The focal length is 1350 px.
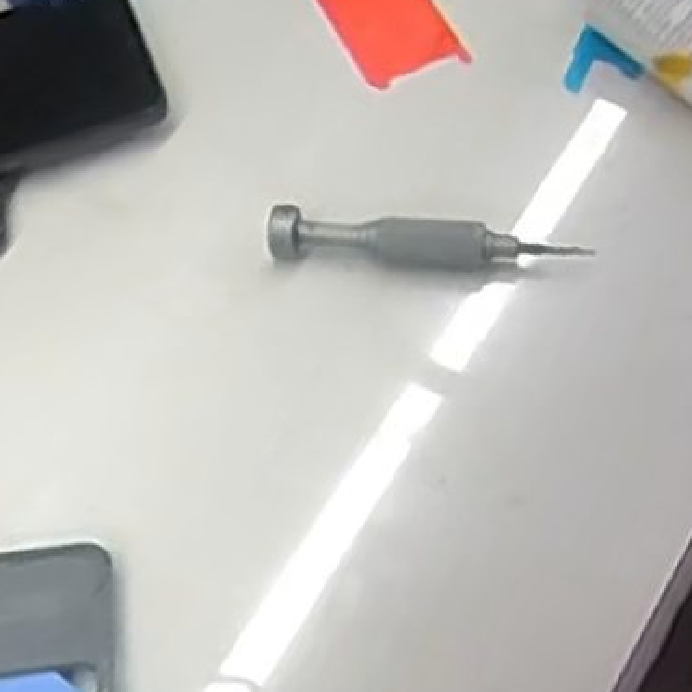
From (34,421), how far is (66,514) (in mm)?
39

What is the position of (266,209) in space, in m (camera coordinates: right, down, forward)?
(-0.028, -0.049, 0.478)

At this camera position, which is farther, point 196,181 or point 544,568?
point 196,181

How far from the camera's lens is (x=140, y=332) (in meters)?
0.47

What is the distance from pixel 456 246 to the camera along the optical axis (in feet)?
1.50

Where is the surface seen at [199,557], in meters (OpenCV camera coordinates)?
(-0.045, 0.064, 0.417)

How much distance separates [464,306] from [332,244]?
51 mm

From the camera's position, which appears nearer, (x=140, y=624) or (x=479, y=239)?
(x=140, y=624)

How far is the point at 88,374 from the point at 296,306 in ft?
0.24

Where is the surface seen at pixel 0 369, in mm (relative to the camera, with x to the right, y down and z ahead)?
(-118, 8, 463)

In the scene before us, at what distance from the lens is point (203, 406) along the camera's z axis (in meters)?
0.45

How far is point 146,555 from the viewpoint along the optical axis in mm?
417

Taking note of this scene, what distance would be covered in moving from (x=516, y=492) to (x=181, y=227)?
15.4cm

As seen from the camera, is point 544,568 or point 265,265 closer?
point 544,568

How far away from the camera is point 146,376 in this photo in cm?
45.6

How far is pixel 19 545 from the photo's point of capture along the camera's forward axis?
421 millimetres

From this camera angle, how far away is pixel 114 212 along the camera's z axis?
0.48 m

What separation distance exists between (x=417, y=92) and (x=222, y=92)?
0.243ft

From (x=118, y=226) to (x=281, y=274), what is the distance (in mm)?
63

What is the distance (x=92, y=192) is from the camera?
0.48 metres

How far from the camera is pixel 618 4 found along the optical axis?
482mm
